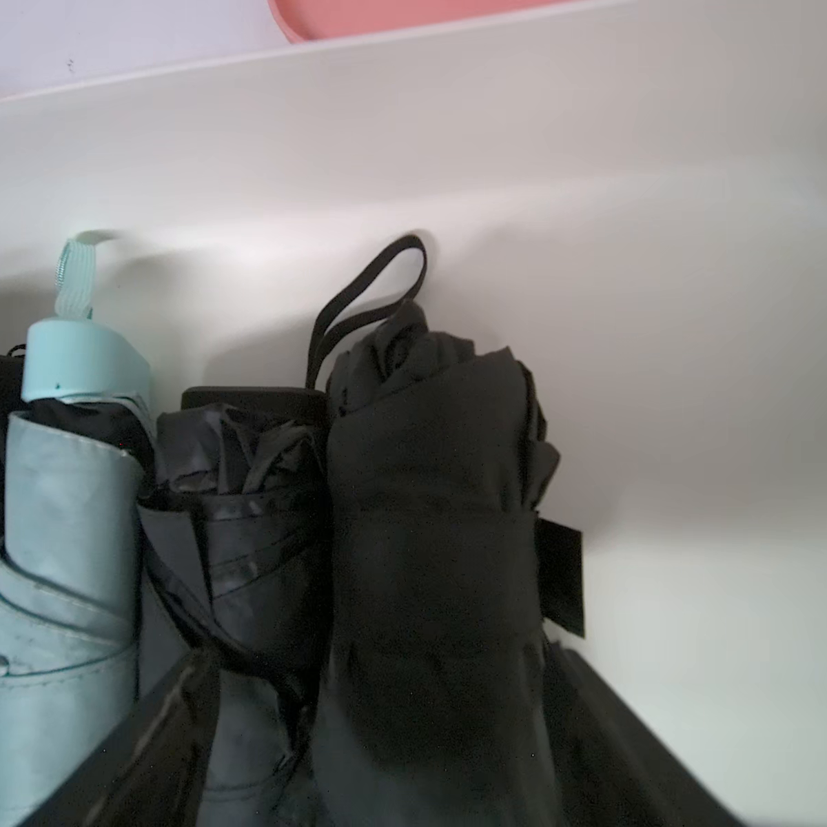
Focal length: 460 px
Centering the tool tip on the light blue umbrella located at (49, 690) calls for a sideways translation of 8.3 cm to the left.
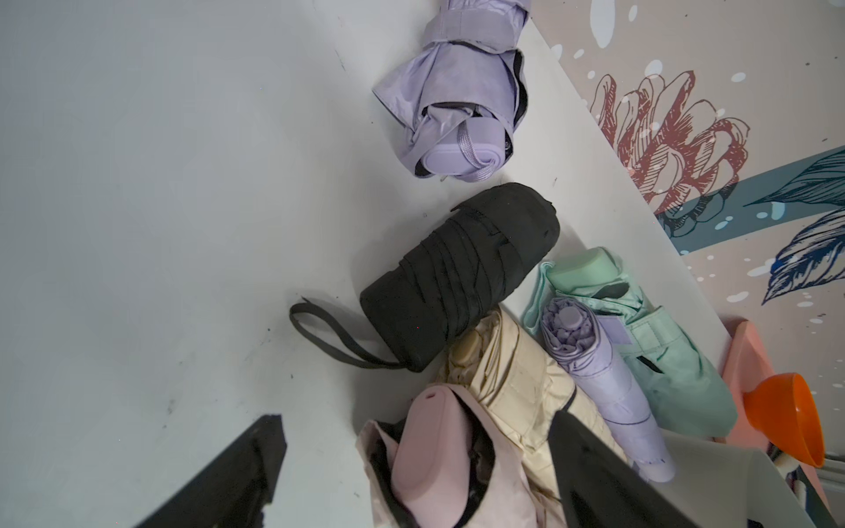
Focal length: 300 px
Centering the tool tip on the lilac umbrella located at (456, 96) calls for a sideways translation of 2.5 cm to the right.
